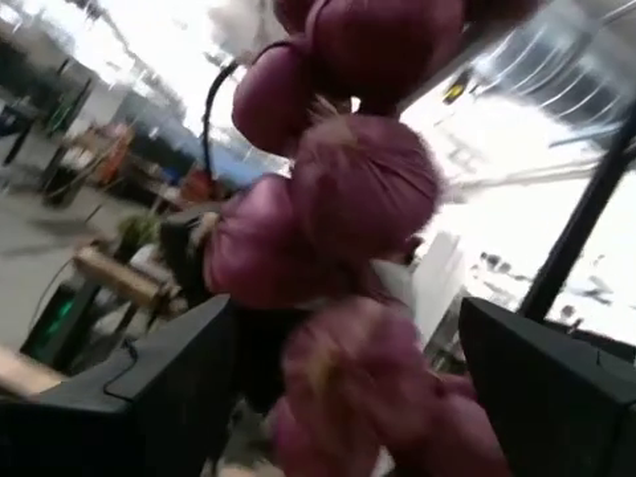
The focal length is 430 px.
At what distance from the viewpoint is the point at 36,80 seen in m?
4.951

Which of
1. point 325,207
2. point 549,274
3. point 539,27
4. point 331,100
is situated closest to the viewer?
point 325,207

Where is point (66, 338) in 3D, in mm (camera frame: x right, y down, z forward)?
(-1064, 423, 1802)

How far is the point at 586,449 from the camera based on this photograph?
64mm

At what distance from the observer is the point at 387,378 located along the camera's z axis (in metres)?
0.141

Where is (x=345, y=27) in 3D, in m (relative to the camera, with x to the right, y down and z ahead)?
(0.008, -0.065, 0.132)

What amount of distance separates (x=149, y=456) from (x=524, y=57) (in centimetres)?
281.1

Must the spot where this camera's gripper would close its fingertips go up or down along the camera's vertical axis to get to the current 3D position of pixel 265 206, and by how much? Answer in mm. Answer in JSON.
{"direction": "up", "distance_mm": 31}

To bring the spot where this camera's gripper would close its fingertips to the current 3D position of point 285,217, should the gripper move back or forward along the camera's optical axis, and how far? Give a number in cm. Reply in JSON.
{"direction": "forward", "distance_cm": 3.2}

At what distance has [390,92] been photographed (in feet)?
0.486

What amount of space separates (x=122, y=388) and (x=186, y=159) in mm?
5648

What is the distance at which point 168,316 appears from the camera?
5.298 ft

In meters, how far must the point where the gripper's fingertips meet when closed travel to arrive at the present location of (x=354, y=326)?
0.036

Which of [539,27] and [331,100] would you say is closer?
[331,100]

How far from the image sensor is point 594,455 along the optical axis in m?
0.063

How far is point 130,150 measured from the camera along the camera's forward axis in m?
5.269

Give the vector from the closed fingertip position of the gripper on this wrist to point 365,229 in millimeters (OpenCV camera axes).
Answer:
(4, -22, 18)

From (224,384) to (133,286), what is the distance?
1611 mm

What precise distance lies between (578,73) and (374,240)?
9.174 feet

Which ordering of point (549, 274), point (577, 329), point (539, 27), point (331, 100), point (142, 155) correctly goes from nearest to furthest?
point (331, 100) < point (549, 274) < point (539, 27) < point (577, 329) < point (142, 155)

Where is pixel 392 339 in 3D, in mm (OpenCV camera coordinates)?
(25, 34, 143)

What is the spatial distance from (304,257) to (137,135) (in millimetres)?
5717

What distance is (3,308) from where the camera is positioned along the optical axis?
8.801 ft

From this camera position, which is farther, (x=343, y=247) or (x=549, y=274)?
(x=549, y=274)

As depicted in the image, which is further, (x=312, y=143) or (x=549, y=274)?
(x=549, y=274)

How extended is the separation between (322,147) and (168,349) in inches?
3.11

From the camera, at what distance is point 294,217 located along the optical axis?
0.140 m
